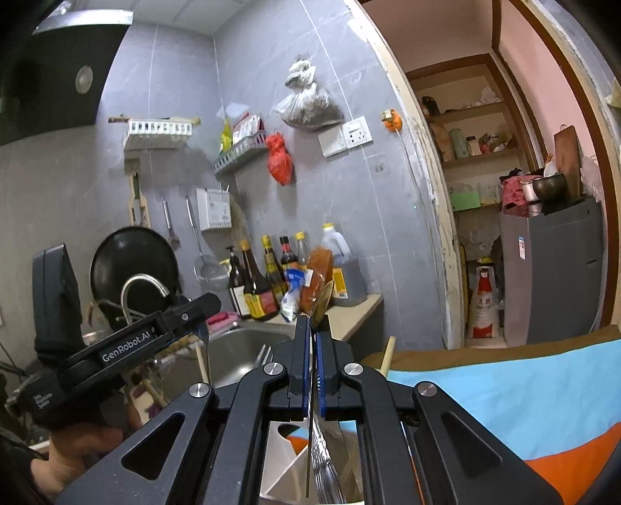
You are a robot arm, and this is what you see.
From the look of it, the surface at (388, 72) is 536 mm from the camera.
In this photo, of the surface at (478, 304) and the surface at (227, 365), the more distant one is the surface at (478, 304).
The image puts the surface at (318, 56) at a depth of 623 mm.
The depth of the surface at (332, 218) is 769 mm.
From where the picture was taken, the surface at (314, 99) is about 599 mm away.
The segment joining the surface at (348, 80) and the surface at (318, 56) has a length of 175 mm.
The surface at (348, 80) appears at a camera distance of 603 mm.
